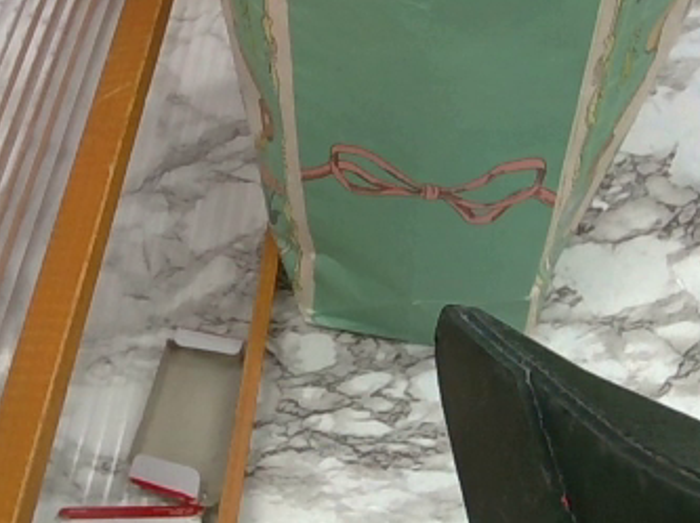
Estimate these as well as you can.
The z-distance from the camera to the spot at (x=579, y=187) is 344 mm.
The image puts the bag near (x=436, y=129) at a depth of 294 mm.
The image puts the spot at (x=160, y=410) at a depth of 400 mm.
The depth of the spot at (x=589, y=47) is 274 mm.
